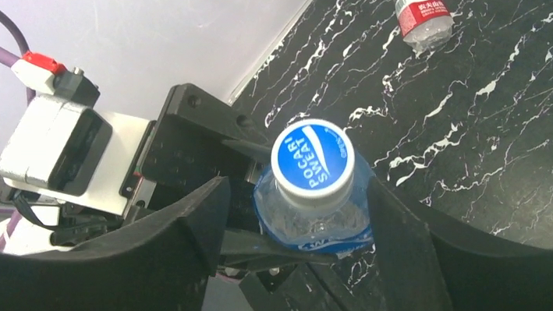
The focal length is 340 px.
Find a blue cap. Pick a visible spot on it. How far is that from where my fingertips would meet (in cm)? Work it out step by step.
Where the fingertips would meet: at (298, 183), depth ≈ 14.9 cm
Blue cap: at (312, 150), depth ≈ 11.8 cm
Ahead = object depth − fingertip depth = 11.8 − 14.9 = -3.1 cm
Right of the fingertips ≈ 0.5 cm
Down from the fingertips ≈ -1.5 cm
Total distance = √(ahead² + right² + down²) = √((-3.1)² + 0.5² + (-1.5)²) = 3.5 cm
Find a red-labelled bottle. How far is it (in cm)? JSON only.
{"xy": [422, 12], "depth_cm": 49.4}
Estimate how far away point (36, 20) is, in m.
0.493
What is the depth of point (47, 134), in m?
0.153
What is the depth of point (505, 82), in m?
0.458
